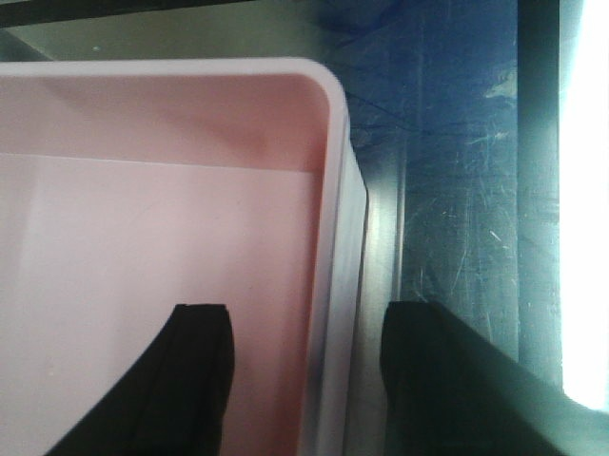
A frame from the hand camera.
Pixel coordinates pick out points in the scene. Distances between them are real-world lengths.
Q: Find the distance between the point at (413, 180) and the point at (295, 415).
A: about 12.0 centimetres
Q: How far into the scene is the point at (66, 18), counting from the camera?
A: about 28.8 centimetres
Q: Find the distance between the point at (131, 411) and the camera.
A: about 7.2 centimetres
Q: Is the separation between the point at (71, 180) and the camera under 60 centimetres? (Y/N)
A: Y
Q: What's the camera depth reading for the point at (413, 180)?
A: about 22.1 centimetres
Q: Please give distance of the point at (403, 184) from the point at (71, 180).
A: about 17.9 centimetres
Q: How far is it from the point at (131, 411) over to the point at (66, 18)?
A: about 28.7 centimetres
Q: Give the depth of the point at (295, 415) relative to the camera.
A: about 21.2 centimetres
